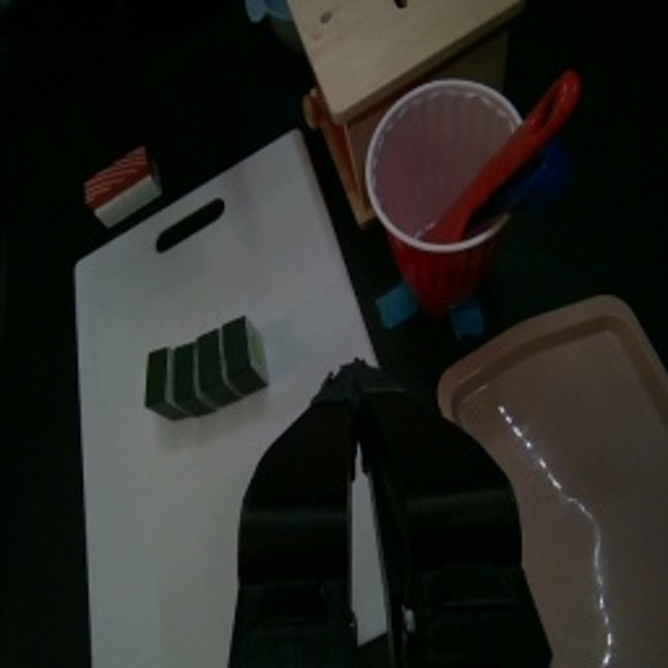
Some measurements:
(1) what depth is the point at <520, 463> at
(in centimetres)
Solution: 29.8
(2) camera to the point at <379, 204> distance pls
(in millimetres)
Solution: 269
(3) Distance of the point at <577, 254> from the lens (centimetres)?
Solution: 33.9
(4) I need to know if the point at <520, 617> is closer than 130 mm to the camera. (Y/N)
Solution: Y
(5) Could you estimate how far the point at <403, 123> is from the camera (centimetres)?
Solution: 29.0
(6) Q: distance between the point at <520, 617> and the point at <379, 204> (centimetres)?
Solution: 22.5
